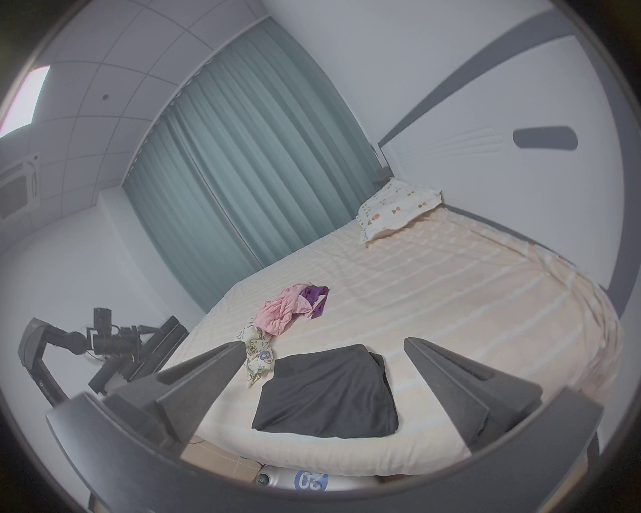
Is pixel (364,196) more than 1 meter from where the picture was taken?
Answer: yes
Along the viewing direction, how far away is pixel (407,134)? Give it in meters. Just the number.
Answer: 0.65
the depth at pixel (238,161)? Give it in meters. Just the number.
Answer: 1.58
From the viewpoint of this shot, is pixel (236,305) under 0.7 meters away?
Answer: no
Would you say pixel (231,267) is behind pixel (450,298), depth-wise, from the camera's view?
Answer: yes
